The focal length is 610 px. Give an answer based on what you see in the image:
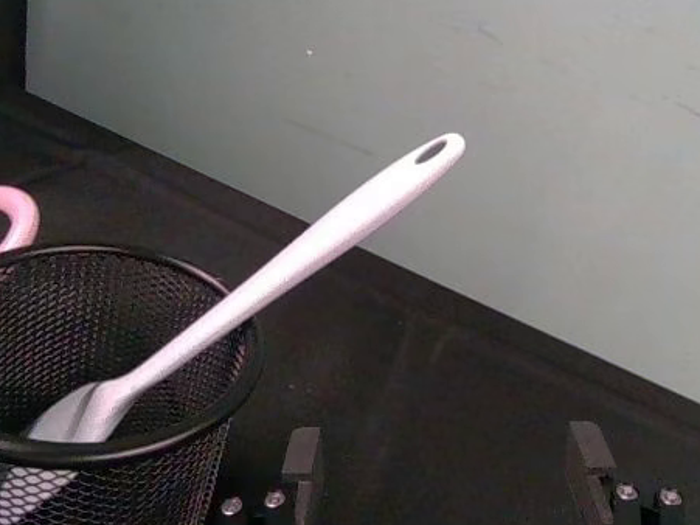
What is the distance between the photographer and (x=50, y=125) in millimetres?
468

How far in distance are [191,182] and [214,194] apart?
0.071ft

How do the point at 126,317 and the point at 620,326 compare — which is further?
the point at 620,326

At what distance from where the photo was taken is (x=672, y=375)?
0.728 m

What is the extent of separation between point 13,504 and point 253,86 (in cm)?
67.7

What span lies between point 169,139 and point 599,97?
56.5cm

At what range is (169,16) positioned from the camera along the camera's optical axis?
77.6 centimetres

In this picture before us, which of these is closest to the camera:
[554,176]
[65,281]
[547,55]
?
[65,281]

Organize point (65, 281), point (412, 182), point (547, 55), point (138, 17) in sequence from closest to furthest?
point (412, 182) < point (65, 281) < point (547, 55) < point (138, 17)

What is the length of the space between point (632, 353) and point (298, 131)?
500 millimetres

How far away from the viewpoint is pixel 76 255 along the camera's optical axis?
21.1cm

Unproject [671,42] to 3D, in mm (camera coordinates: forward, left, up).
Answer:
(576, -324, 222)

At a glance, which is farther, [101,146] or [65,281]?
[101,146]

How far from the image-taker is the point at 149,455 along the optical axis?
15.8 centimetres

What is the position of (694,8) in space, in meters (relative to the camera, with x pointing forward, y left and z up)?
(0.555, -0.338, 0.249)

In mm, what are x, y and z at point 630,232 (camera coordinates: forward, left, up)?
(673, -321, 34)

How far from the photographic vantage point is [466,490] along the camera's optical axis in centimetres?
30.9

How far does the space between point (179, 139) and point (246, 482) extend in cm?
65.1

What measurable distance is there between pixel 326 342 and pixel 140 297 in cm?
15.4

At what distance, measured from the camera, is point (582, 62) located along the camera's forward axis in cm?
61.5

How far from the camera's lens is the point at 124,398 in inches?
7.90

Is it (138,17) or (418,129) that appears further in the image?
(138,17)

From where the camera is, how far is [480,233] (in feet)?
2.435
